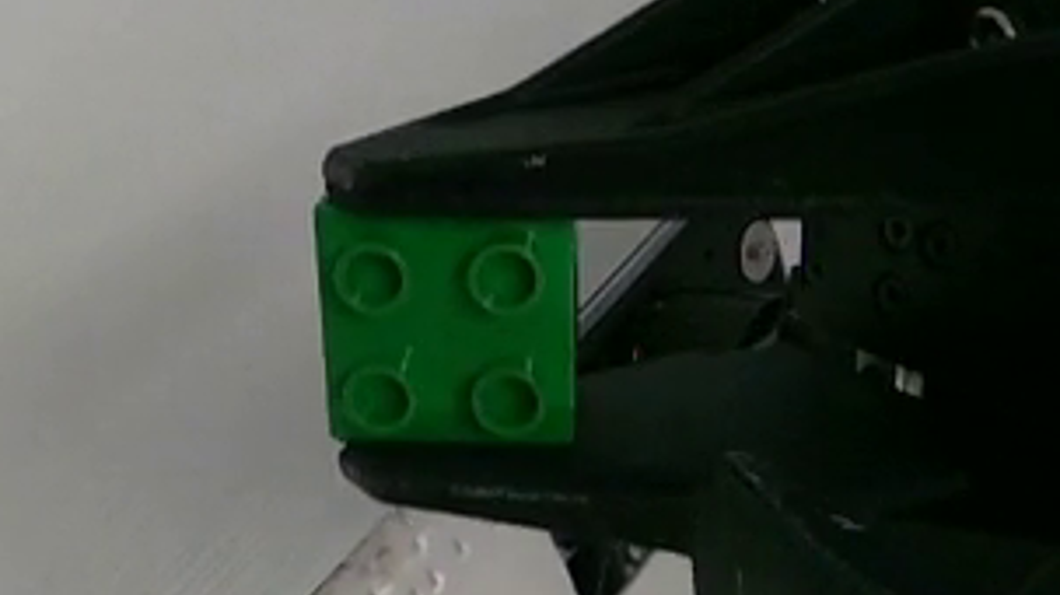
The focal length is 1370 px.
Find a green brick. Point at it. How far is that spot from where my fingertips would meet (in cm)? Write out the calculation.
Where the fingertips would meet: at (317, 478), depth: about 14.9 cm
Green brick: at (446, 316), depth: about 16.4 cm
Ahead = object depth - fingertip depth = 16.4 - 14.9 = 1.5 cm
Right of the fingertips: about 1.5 cm
Down from the fingertips: about -1.8 cm
Distance = sqrt(ahead^2 + right^2 + down^2) = sqrt(1.5^2 + 1.5^2 + (-1.8)^2) = 2.8 cm
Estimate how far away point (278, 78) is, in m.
0.466
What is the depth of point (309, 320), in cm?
48.4
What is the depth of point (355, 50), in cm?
48.8
